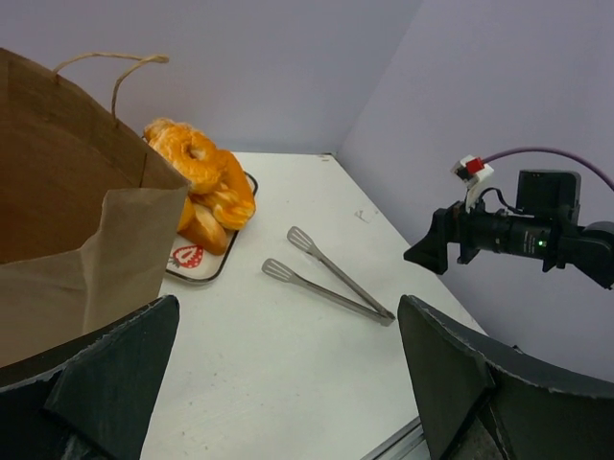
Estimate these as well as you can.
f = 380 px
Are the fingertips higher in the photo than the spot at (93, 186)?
No.
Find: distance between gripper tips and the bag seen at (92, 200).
Right now, the bag seen at (92, 200) is 31.2 centimetres from the gripper tips.
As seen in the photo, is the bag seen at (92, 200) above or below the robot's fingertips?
In the photo, the bag seen at (92, 200) is above the robot's fingertips.
